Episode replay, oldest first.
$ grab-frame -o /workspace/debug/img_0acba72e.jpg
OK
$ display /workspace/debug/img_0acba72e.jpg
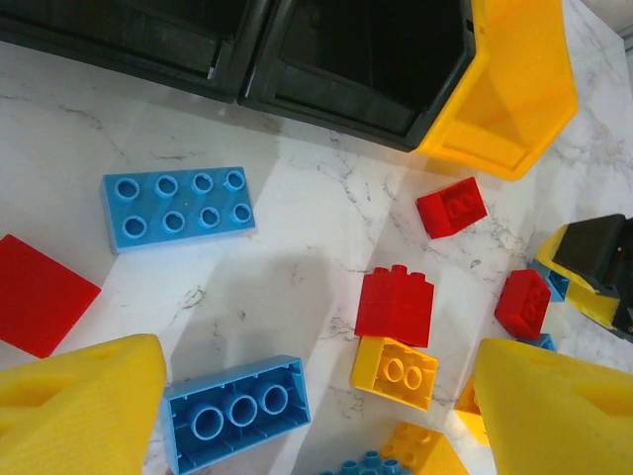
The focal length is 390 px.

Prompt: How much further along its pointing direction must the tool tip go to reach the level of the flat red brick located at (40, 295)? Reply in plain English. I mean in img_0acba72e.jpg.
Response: About 4.4 cm, forward only.

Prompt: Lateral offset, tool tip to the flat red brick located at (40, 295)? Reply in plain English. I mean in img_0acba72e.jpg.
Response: About 10.5 cm left, I think.

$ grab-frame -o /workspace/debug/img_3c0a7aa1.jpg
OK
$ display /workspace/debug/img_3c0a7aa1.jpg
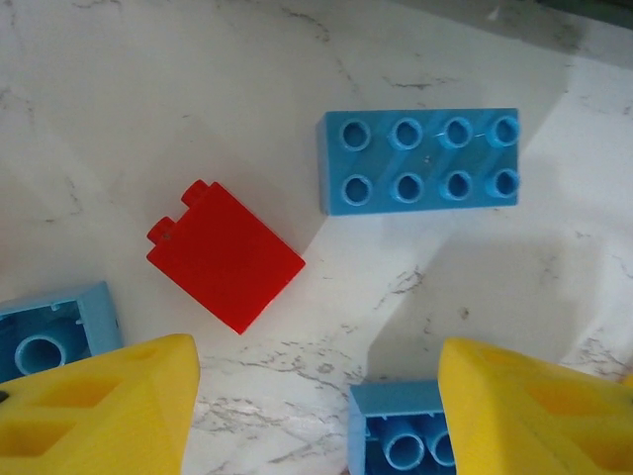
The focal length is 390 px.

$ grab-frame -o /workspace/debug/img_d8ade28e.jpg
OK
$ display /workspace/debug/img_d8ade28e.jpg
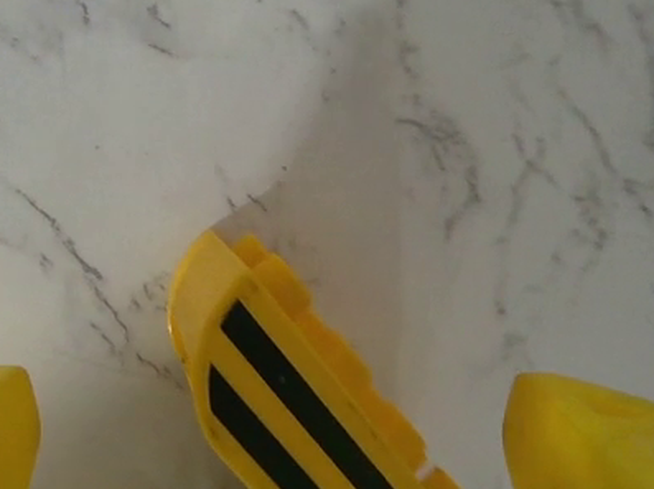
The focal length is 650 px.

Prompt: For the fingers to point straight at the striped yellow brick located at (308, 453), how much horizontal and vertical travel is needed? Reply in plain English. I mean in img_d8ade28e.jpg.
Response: Move 0.5 cm right and 0.2 cm down to align with the striped yellow brick located at (308, 453).

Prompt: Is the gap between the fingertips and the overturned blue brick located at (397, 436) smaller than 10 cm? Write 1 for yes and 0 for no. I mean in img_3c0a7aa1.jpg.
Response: 1

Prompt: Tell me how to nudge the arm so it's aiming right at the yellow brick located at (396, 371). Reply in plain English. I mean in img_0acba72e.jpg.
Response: Translate 4.5 cm right and 10.7 cm down.

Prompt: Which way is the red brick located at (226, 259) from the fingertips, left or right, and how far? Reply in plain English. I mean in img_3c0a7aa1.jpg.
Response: Probably 2.9 cm left.

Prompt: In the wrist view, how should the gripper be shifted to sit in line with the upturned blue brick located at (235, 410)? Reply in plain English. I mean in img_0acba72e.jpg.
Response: Correction is 3.8 cm left and 8.2 cm down.

